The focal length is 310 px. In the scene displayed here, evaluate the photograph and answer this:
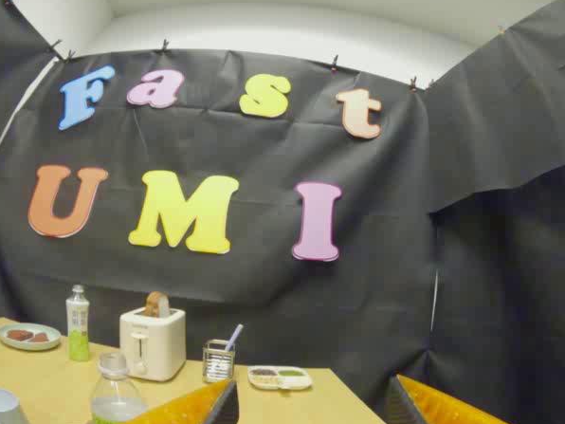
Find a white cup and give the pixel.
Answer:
(3, 419)

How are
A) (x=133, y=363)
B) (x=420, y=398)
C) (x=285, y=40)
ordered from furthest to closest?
1. (x=285, y=40)
2. (x=133, y=363)
3. (x=420, y=398)

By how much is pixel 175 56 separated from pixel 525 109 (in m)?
1.36

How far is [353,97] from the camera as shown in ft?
3.86

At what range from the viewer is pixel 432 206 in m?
1.00

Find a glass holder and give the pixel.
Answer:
(217, 360)

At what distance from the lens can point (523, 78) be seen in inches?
23.36

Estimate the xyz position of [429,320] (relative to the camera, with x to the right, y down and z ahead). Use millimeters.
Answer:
(502, 412, 893)

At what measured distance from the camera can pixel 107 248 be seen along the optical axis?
898 millimetres

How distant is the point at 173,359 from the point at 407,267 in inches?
31.30

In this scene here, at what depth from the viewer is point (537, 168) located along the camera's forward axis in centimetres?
54.9

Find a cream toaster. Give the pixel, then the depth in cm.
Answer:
(153, 343), 58.0 cm

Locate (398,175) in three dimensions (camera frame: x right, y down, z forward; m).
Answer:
(0.419, -0.163, 1.062)

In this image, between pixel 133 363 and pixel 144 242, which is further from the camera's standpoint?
pixel 144 242

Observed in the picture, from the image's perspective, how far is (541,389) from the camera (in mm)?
383

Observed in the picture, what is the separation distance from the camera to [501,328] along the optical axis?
593 millimetres

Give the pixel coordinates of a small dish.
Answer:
[281,377]

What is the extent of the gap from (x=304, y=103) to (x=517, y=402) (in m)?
1.35

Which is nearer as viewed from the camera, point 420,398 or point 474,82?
point 420,398

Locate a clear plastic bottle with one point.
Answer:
(116, 394)

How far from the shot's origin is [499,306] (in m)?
0.63

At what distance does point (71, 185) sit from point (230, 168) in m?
0.62
